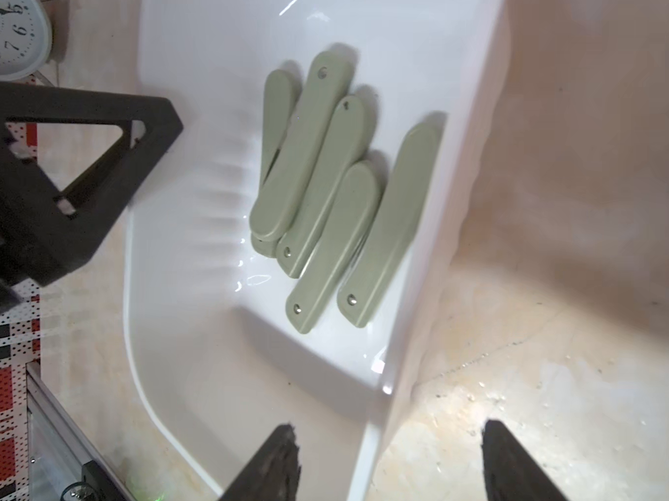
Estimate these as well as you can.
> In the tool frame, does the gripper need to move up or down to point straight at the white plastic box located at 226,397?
Down
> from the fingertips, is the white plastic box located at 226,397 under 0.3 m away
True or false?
True
